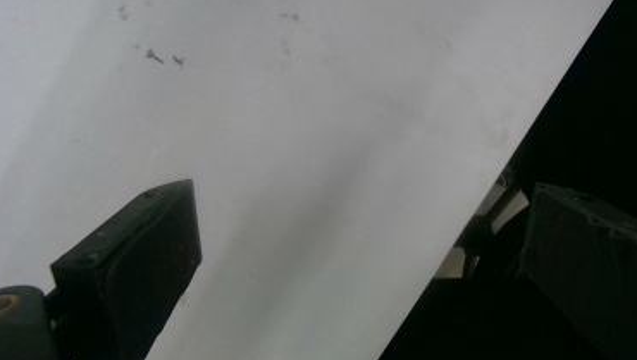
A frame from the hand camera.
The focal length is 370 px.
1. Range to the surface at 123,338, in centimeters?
~6.7 cm
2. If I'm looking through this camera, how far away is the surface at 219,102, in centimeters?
~17.8 cm
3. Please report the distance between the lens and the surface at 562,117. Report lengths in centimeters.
~33.7 cm
